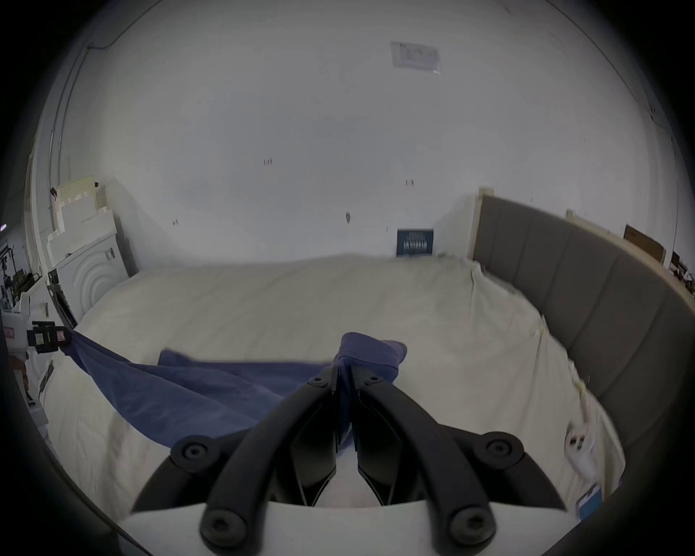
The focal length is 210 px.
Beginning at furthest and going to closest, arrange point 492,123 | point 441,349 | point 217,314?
point 492,123
point 217,314
point 441,349

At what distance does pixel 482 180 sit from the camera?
765 mm

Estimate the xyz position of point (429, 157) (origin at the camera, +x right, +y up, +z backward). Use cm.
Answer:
(35.4, 52.4, -74.5)

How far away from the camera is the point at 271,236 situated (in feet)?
3.04

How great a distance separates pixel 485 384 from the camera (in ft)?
0.98

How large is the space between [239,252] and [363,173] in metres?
0.72

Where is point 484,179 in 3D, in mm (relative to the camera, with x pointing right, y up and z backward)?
(651, 470, -763)

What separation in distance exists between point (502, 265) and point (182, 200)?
1524 mm

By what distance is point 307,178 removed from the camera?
80.7cm

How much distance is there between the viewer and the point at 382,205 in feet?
2.81

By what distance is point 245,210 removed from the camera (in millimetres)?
867

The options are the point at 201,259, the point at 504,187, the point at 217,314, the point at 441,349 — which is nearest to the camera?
the point at 441,349

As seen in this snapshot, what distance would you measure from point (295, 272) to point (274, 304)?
228 millimetres

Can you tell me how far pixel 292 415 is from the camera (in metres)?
0.06

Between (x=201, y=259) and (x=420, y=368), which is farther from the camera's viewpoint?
(x=201, y=259)

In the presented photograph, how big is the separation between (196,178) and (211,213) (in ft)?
0.70

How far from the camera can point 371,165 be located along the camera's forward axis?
779 millimetres

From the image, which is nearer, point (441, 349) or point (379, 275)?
point (441, 349)

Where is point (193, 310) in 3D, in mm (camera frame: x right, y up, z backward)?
(-523, -106, -563)

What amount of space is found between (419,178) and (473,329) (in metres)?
0.67

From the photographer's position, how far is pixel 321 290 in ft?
2.16

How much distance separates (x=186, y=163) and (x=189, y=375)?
1.03 meters

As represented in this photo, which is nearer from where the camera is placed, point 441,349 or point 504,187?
point 441,349
